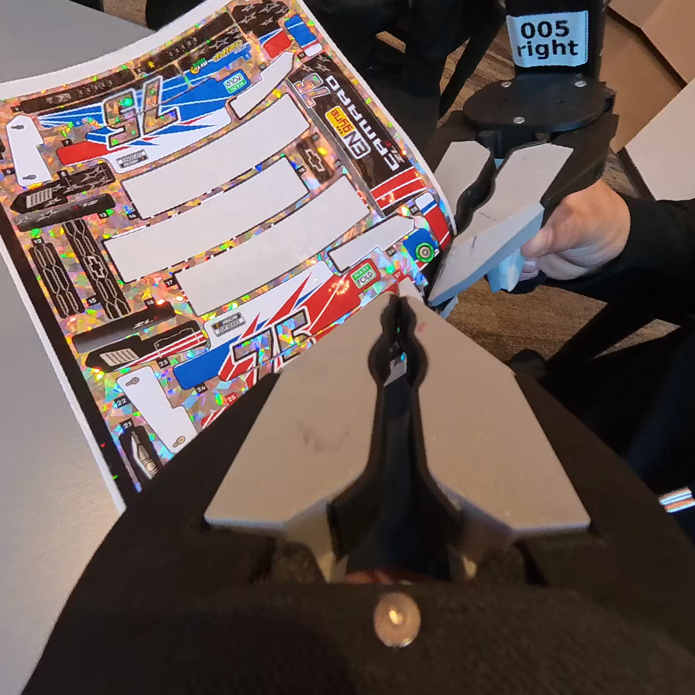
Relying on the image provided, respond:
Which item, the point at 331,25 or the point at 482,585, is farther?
the point at 331,25

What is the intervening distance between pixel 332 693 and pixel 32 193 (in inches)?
8.34

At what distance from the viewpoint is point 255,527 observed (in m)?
0.067

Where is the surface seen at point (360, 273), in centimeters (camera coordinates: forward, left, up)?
(16.5, -0.7, 3.0)

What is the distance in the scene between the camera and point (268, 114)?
185mm

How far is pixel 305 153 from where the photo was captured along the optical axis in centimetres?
17.9

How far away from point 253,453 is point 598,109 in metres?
0.218

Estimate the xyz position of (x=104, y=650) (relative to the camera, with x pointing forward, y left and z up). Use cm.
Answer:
(5.6, 2.9, -3.7)

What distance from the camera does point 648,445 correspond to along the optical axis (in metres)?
0.188

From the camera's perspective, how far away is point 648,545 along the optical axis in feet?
0.185

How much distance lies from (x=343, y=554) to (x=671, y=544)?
54mm

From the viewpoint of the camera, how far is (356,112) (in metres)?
0.175

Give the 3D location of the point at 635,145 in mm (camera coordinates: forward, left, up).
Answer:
(2312, -1841, 1289)

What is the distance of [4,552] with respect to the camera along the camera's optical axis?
0.130 m

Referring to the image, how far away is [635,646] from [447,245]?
143mm

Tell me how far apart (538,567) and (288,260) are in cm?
14.5

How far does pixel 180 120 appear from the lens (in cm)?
19.4

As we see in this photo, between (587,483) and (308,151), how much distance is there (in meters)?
0.168

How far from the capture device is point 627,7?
408.4 centimetres
